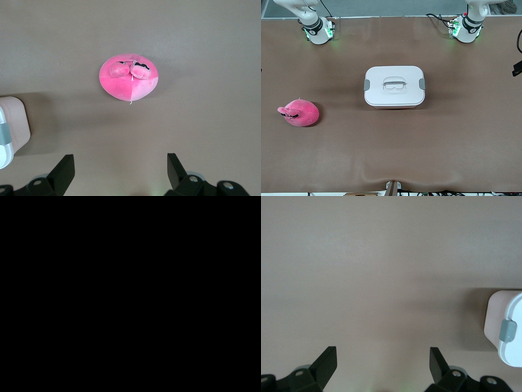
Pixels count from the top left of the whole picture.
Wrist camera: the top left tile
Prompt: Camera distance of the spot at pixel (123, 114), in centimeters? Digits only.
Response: 60.8

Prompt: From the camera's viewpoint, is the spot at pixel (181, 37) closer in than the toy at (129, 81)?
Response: no

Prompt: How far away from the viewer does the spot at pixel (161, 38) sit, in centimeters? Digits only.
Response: 54.9

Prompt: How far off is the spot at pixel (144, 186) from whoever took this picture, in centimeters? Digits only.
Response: 66.9

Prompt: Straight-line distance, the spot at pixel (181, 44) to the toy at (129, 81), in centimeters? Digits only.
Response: 25.7

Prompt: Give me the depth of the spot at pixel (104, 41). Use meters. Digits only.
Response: 0.556

